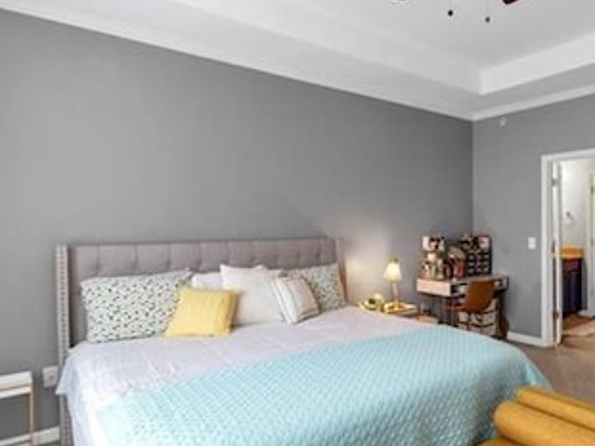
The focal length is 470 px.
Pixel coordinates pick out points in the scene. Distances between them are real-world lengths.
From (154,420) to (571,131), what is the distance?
449 cm

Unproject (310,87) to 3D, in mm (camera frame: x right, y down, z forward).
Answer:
(174, -1235, 4310)

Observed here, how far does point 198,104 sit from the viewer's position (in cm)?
378

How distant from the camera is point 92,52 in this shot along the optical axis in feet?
11.3

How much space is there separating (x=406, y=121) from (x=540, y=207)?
1723 mm

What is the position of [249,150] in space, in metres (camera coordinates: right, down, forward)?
(-0.33, -0.60, 4.02)

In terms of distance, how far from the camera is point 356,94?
4584 millimetres

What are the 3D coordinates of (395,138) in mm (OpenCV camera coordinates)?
(1070, -888, 4832)

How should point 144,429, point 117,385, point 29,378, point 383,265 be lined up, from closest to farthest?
point 144,429 → point 117,385 → point 29,378 → point 383,265

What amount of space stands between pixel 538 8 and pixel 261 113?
2.32 m

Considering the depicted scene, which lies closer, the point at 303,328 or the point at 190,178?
the point at 303,328

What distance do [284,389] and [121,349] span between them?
1.23 metres

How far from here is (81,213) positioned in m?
3.42

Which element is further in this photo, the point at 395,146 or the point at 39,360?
the point at 395,146

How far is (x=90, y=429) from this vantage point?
2059mm

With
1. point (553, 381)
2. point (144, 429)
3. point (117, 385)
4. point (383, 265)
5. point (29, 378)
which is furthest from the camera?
point (383, 265)

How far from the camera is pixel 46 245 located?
333cm

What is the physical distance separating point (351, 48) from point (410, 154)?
1.60m

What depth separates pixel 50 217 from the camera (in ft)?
11.0

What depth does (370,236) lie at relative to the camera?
467cm

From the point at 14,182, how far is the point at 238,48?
174 cm

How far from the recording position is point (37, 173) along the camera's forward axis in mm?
3299

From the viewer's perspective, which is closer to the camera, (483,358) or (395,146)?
(483,358)
